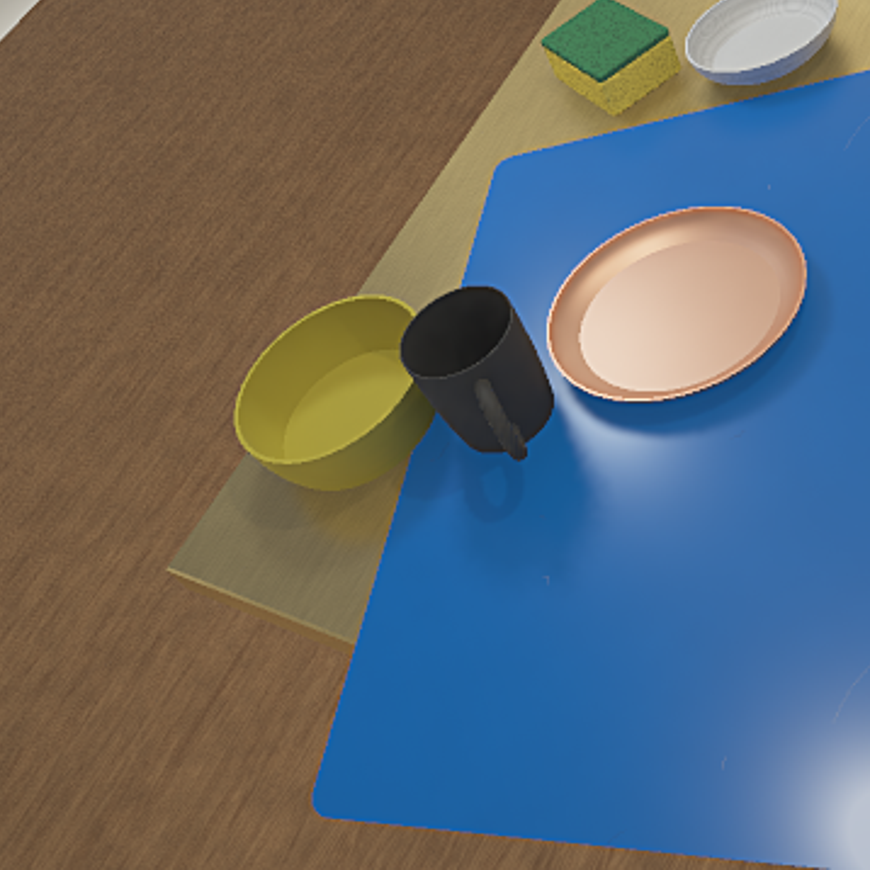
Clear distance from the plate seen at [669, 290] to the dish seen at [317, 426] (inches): 3
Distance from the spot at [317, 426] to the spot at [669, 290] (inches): 10
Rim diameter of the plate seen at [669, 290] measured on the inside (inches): 6
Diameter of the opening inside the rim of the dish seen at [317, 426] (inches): 5
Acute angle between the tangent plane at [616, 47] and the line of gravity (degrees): 89
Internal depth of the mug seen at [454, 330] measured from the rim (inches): 3
